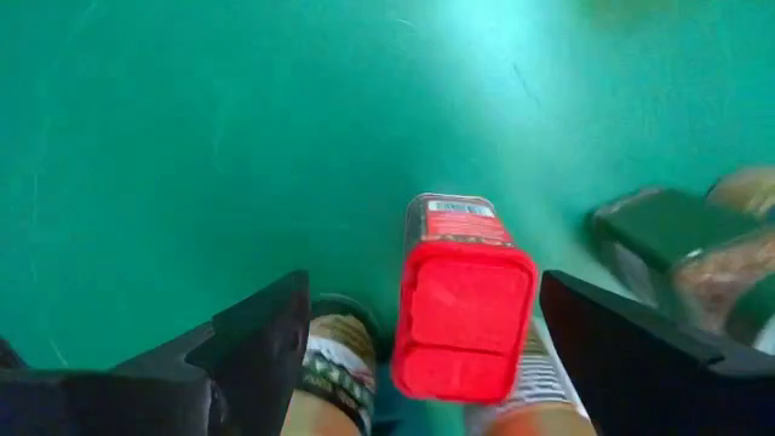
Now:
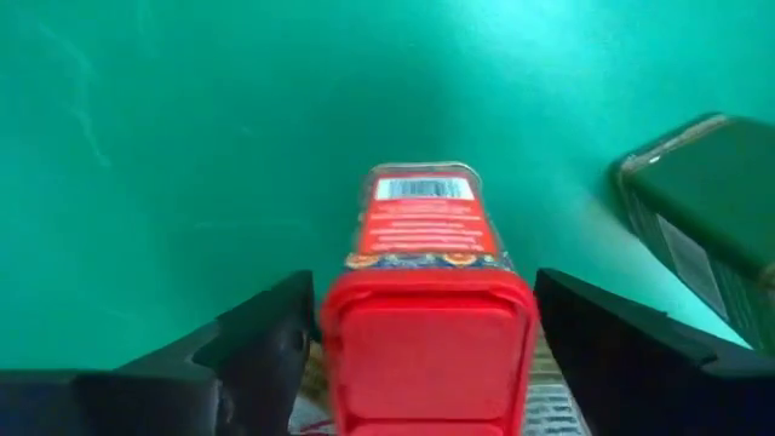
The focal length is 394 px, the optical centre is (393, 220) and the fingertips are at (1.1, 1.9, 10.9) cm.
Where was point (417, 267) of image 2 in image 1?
[467, 243]
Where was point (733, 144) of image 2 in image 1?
[665, 203]
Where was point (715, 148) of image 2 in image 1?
[654, 205]
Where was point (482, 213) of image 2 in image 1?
[501, 224]
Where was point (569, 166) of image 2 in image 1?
[557, 213]
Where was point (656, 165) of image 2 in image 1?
[617, 212]
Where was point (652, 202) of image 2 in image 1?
[613, 234]
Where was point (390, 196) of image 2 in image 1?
[438, 209]
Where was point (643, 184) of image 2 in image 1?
[608, 224]
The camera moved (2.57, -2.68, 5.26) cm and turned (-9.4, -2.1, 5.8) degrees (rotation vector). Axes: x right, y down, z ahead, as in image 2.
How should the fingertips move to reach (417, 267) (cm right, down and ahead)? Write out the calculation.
Match in image 1: (467, 243)
Lens distortion: small
With the camera's turn undone = (467, 243) rotated by (9.4, 2.1, -5.8) degrees = (481, 170)
Parallax in y = 170 - 267 = -97 px
Pixels from centre = 170 - 220 = -50 px
Depth = (focal length * move down - pixels from centre * move ahead) / parallax = (394 * (-2.68) - (-50) * 5.26) / (-97) = (-1055.92 - (-263)) / (-97) = -792.92 / (-97) = 8.2 cm
Right of the camera = (x - centre x) * depth / focal length = (417 - 393) * 8.2 / 394 = 0.5 cm
Down from the camera = (y - centre y) * depth / focal length = (267 - 220) * 8.2 / 394 = 1.0 cm
Offset = (right, down, depth) - fingertips = (0.5, 1.0, 8.2) - (1.1, 1.9, 10.9) = (-0.6, -0.9, -2.7) cm
Is that point where the fingertips would close? maybe
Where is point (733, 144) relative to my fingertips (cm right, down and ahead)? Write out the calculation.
Match in image 1: (665, 203)
Lens distortion: small
With the camera's turn undone = (665, 203) rotated by (9.4, 2.1, -5.8) degrees = (688, 106)
Parallax in x = 688 - 733 = -45 px
Pixels from centre = 688 - 393 = 295 px
Depth = (focal length * move right - pixels from centre * move ahead) / parallax = (394 * 2.57 - 295 * 5.26) / (-45) = (1012.58 - 1551.7) / (-45) = -539.12 / (-45) = 12.0 cm
Right of the camera = (x - centre x) * depth / focal length = (733 - 393) * 12.0 / 394 = 10.4 cm
Down from the camera = (y - centre y) * depth / focal length = (144 - 220) * 12.0 / 394 = -2.3 cm
Offset = (right, down, depth) - fingertips = (10.4, -2.3, 12.0) - (1.1, 1.9, 10.9) = (9.3, -4.2, 1.1) cm
Is that point where the fingertips would close? no
